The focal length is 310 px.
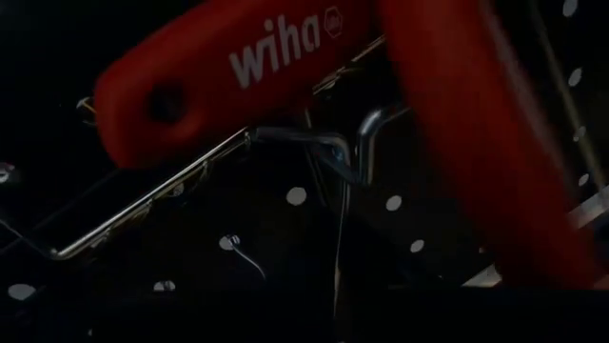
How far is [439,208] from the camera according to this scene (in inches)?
5.81

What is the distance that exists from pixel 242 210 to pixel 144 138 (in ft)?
0.175

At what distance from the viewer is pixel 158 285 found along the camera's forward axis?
0.403ft

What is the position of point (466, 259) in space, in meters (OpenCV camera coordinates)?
(0.088, 0.047, 0.168)

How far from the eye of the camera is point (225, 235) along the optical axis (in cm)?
12.2

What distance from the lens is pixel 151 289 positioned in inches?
4.82

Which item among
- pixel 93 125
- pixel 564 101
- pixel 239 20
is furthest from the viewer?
pixel 564 101

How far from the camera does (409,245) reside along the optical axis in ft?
0.500

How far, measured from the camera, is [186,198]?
0.364 feet

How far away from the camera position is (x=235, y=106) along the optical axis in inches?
2.99

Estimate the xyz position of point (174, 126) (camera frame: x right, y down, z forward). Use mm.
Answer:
(-32, -12, 74)

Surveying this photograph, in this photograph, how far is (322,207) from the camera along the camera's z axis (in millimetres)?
128

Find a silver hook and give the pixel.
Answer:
(310, 136)

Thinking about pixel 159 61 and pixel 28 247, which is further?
pixel 28 247

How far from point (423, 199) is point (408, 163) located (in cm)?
2.2

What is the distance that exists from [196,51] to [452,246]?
0.152 m

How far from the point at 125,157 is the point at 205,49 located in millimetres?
33

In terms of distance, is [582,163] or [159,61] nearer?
[159,61]
